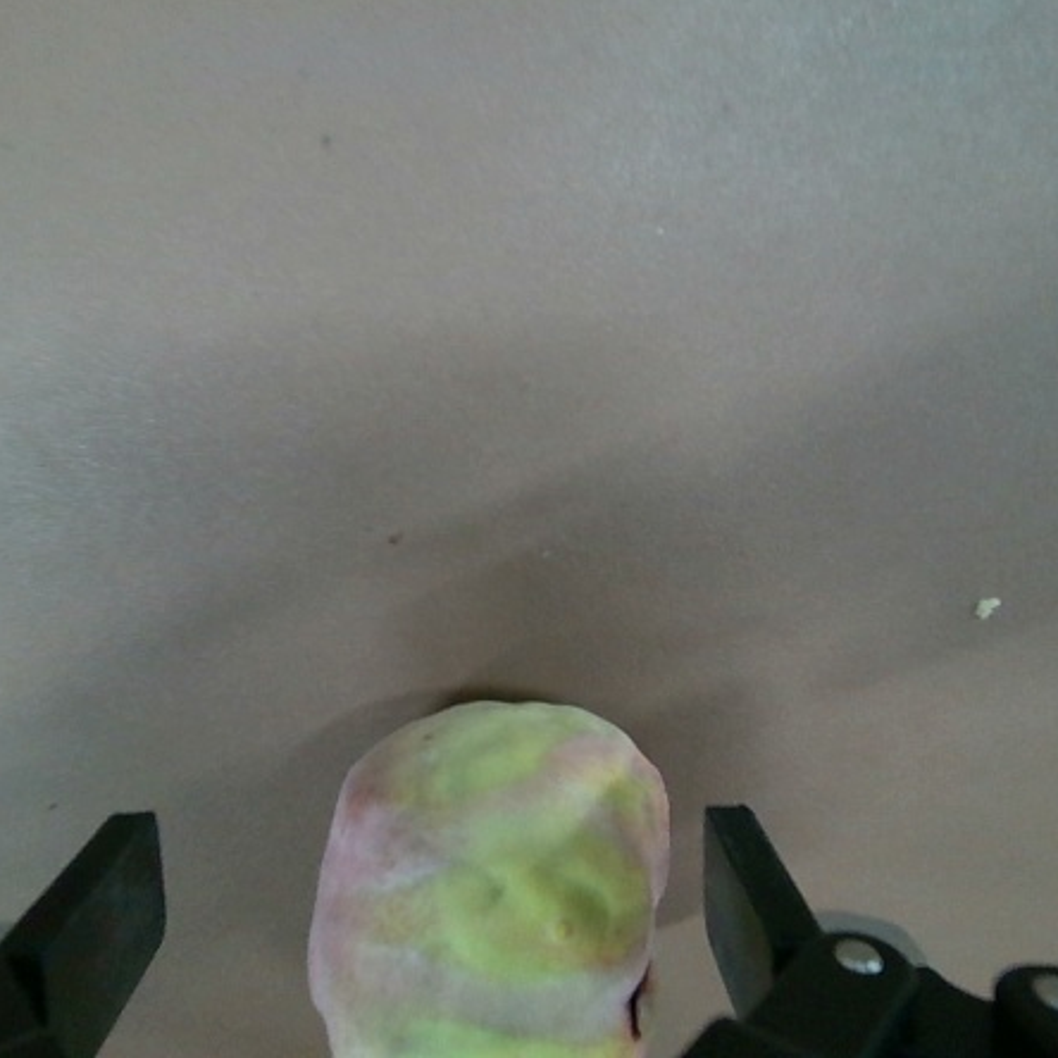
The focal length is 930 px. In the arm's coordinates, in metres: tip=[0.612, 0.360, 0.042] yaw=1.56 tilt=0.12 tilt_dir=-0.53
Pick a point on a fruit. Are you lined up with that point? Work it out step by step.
Fruit: pixel (489, 890)
Where the gripper would land: (433, 825)
Error right in the picture ≈ 0.011 m
Error up in the picture ≈ -0.003 m
Picture right, in the arm's axes = (cos(yaw), sin(yaw)) = (cos(1.56), sin(1.56)) = (0.011, 1.000)
Picture up, in the arm's axes = (-sin(yaw), cos(yaw)) = (-1.000, 0.011)
Move = error right × picture right + error up × picture up = 0.011 × (0.011, 1.000) + (-0.003) × (-1.000, 0.011) = (0.003, 0.011) m
Target = tip + move = (0.612, 0.360) + (0.003, 0.011) = (0.615, 0.371) m
Distance to move = √(0.003² + 0.011²) = 0.011 m
Lined up (within 0.02 m)? 0.011 < 0.02, so yes
